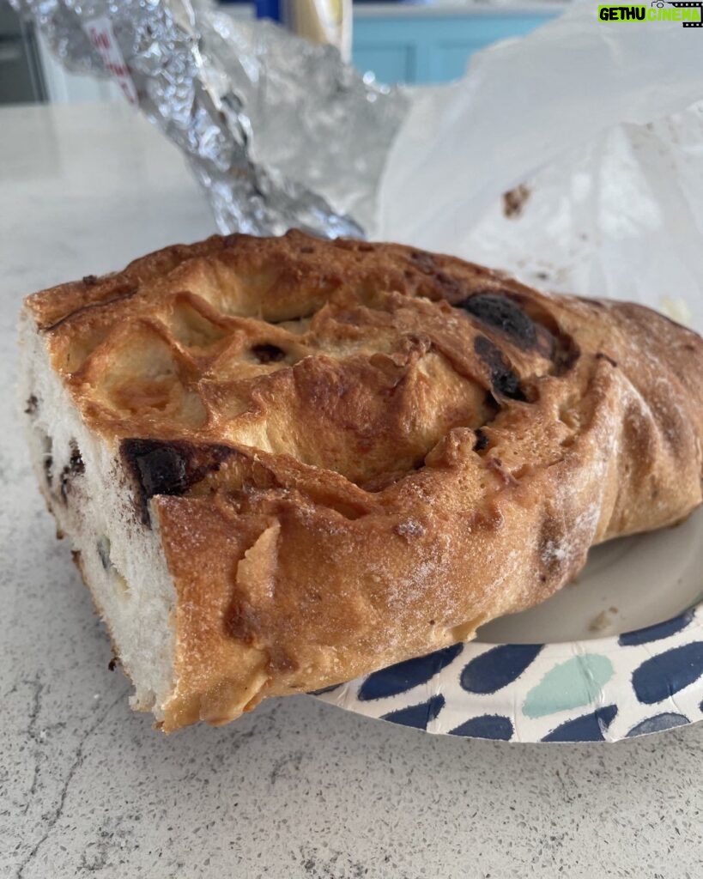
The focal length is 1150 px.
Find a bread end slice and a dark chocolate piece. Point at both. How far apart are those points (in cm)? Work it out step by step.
Bread end slice: pixel (100, 528), depth ≈ 30.1 cm
Dark chocolate piece: pixel (170, 467), depth ≈ 27.6 cm
Difference in the image plane ≈ 2.8 cm
Depth difference = 30.1 - 27.6 = 2.5 cm
Distance = sqrt(difference in the image plane^2 + depth difference^2) = sqrt(2.8^2 + 2.5^2) = 3.8 cm
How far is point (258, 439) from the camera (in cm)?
29.4
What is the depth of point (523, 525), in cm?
29.5
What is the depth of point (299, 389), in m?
0.305
